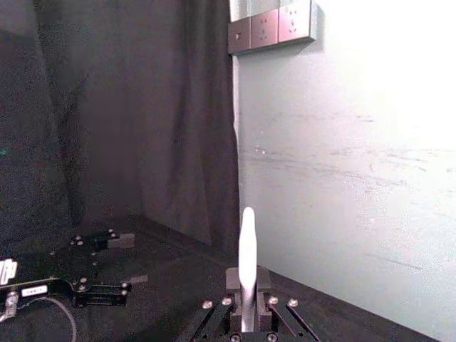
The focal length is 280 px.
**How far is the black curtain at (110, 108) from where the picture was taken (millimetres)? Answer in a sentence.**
The depth of the black curtain at (110, 108) is 740 mm.

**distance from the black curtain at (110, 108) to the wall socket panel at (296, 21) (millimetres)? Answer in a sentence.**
The segment joining the black curtain at (110, 108) and the wall socket panel at (296, 21) has a length of 524 mm.

